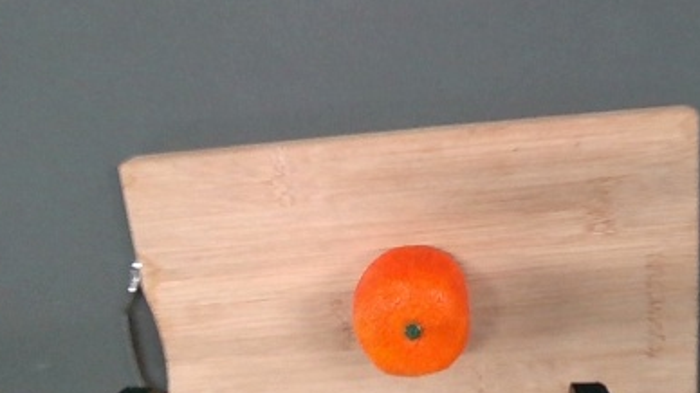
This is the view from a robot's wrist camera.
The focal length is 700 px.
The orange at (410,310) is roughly 6.3 cm across.
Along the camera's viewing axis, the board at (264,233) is 41.3 cm out.
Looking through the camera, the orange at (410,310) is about 36.3 cm away.
